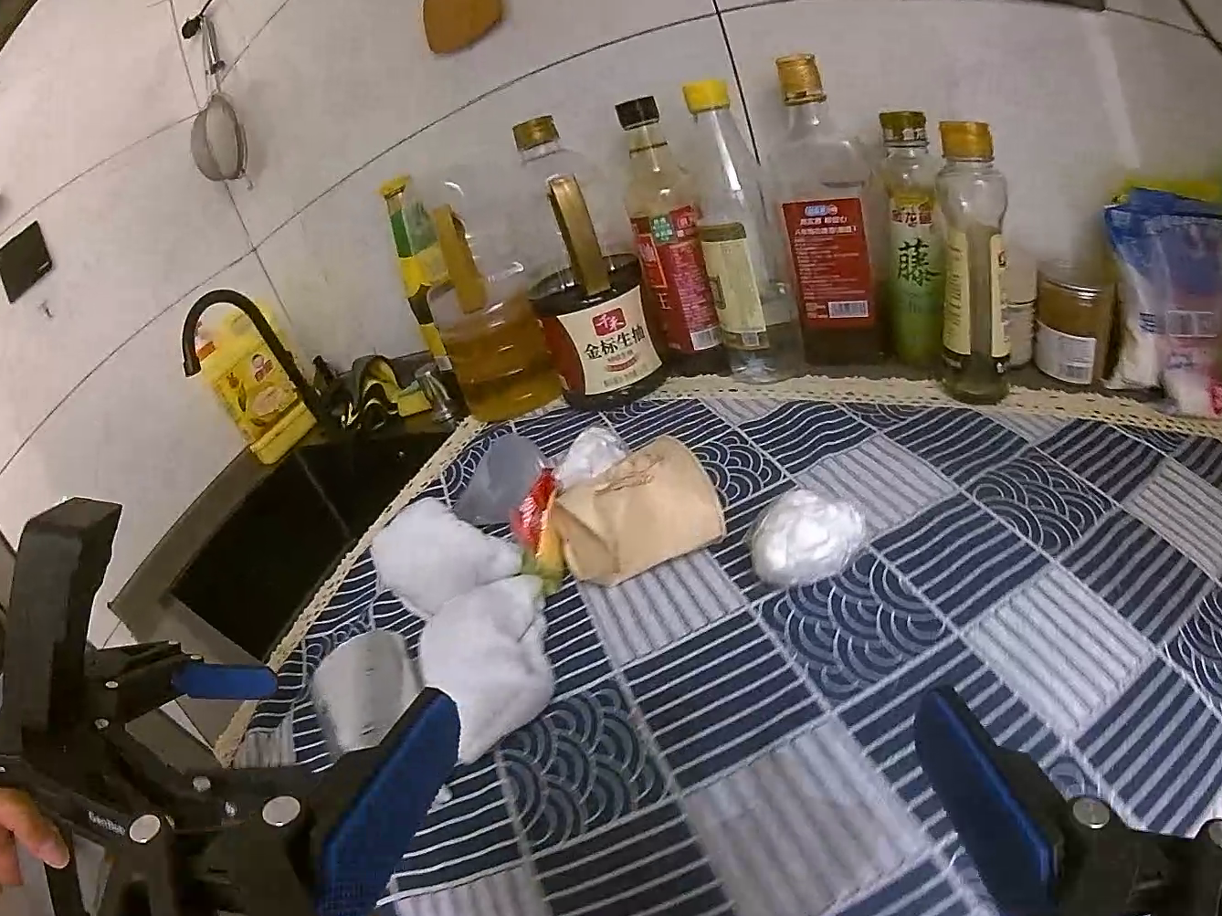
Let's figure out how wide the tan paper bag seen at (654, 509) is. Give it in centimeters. 5.8 centimeters
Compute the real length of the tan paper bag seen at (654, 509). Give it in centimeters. 8.8 centimeters
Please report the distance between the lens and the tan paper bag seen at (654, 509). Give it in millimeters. 299 millimeters
